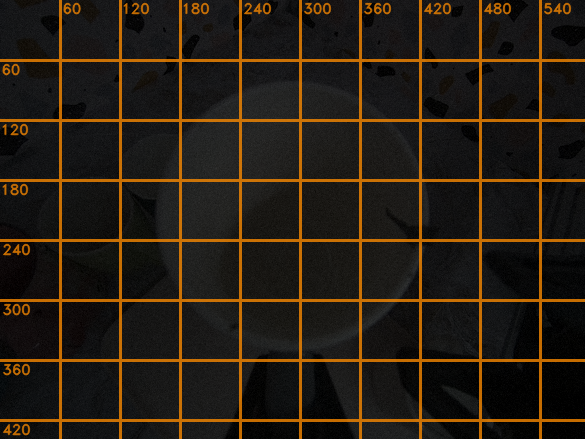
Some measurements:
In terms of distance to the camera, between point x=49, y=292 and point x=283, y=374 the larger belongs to point x=49, y=292.
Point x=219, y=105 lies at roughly 8 cm from the camera.
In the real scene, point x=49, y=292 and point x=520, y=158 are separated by 84 cm, point to point.
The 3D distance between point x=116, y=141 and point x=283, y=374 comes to 47 cm.
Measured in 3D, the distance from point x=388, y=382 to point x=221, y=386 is 20 cm.
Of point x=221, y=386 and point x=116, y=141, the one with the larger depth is point x=116, y=141.
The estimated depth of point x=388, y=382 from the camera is 28 cm.
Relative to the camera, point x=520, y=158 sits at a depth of 56 cm.
